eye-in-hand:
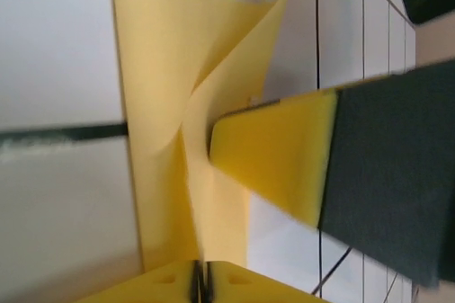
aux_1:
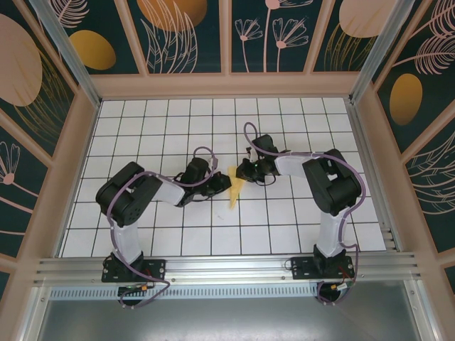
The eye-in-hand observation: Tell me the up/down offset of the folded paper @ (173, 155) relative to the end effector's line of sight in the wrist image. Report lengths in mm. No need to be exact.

25 millimetres up.

